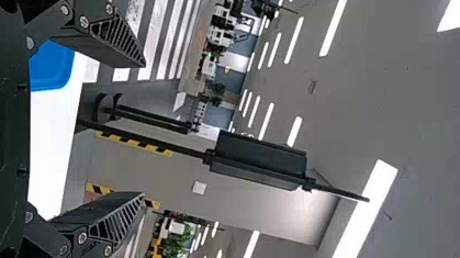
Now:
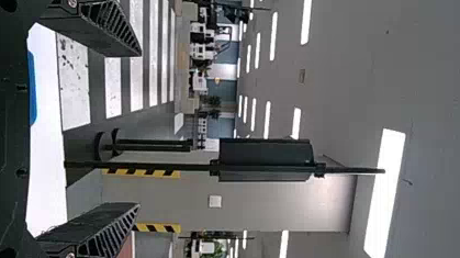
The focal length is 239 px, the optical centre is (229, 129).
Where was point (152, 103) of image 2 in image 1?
[158, 76]
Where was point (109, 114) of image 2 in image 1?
[115, 78]
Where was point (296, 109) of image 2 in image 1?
[298, 118]
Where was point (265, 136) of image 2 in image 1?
[260, 136]
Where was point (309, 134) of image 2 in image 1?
[304, 145]
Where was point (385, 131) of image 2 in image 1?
[379, 162]
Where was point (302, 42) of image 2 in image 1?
[321, 54]
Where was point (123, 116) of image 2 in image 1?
[128, 83]
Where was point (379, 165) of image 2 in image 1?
[364, 193]
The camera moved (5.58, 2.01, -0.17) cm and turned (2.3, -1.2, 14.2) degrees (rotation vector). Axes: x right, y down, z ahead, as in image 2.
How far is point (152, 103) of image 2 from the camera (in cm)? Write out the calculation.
In image 1: (158, 76)
Lens distortion: small
Without the rotation = (158, 76) rotated by (-2.3, 1.2, -14.2) degrees = (154, 104)
Disparity in x = 154 - 152 = 2 px, too small to triangulate
Depth ≈ 422.6 cm
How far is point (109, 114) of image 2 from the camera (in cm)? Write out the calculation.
In image 1: (115, 78)
Lens distortion: small
Without the rotation = (115, 78) rotated by (-2.3, 1.2, -14.2) degrees = (114, 117)
Disparity in x = 114 - 109 = 5 px, too small to triangulate
Depth ≈ 251.6 cm
